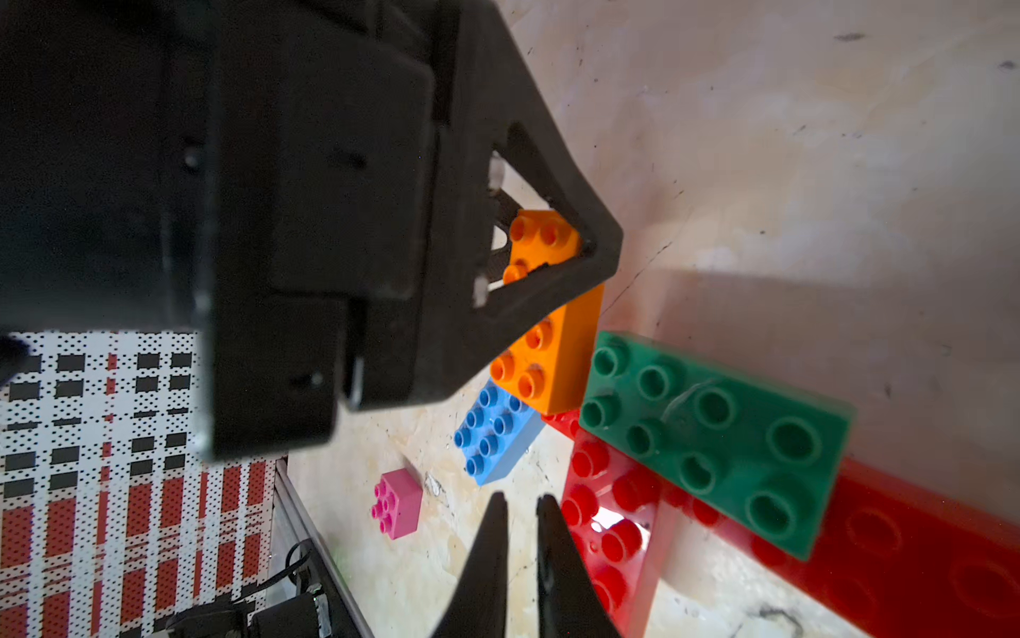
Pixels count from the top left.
**Does the orange brick at (557,354) miss out on being the less distant of it and the blue brick at (497,436) from the lens?**
no

**In a Ken Burns effect going from the green brick at (717,442) to the pink square at (400,511), does the view drift left or right?**
left

**A lid slides in horizontally and hides the green brick at (717,442) only after hiding the orange brick at (557,354). From which side of the image does it enter: left or right?**
left

**If the image's left-right axis were reversed, which side of the pink square at (400,511) would the orange brick at (557,354) be on: right or left?**
left

